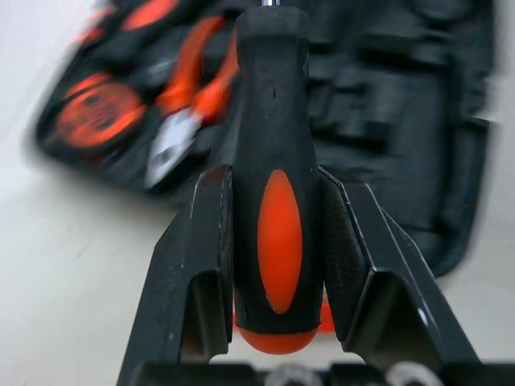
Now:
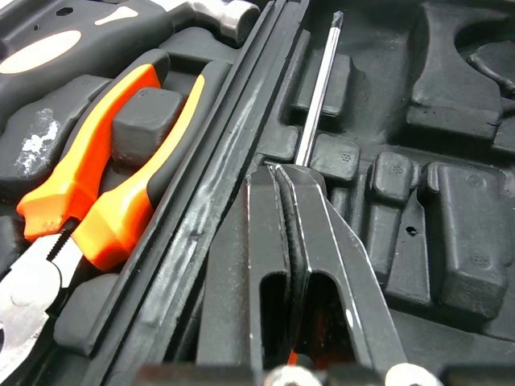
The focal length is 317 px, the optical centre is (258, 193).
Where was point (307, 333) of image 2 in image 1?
on the gripper
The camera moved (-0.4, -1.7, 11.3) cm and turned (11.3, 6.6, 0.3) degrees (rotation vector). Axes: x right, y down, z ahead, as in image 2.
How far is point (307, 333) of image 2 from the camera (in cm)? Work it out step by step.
Same point in image 1: it moves with the camera, so can't triangulate
Depth ≈ 6.5 cm
